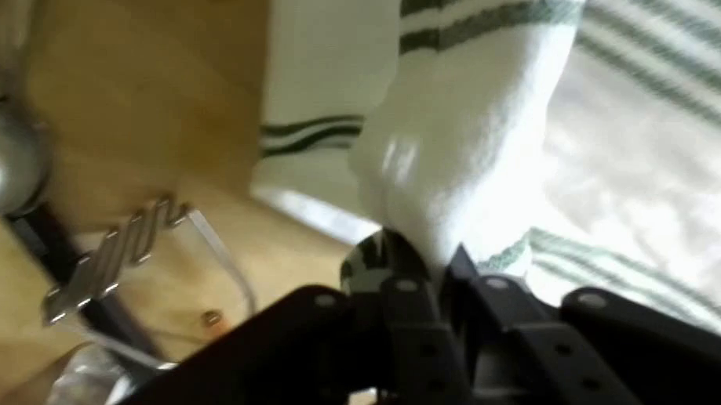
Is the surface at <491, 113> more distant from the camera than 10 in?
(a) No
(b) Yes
(a) No
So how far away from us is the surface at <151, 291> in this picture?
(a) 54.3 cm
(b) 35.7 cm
(b) 35.7 cm
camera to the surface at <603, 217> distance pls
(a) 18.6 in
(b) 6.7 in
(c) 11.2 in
(c) 11.2 in
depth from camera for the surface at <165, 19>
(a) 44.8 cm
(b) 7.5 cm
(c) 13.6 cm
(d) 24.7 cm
(d) 24.7 cm
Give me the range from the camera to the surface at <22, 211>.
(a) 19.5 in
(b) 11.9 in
(b) 11.9 in
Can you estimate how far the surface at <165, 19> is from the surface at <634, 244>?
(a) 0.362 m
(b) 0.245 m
(b) 0.245 m
